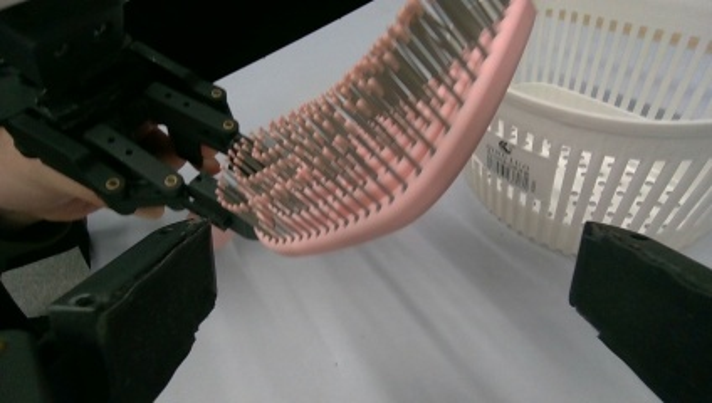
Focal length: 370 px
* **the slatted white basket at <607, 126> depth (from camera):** 0.135 m
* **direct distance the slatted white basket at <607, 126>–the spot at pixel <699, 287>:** 0.092 m
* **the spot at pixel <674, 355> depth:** 0.066 m
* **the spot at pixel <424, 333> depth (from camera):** 0.201 m
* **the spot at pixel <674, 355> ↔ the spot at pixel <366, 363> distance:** 0.154 m
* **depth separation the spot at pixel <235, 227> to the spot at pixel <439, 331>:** 0.029 m
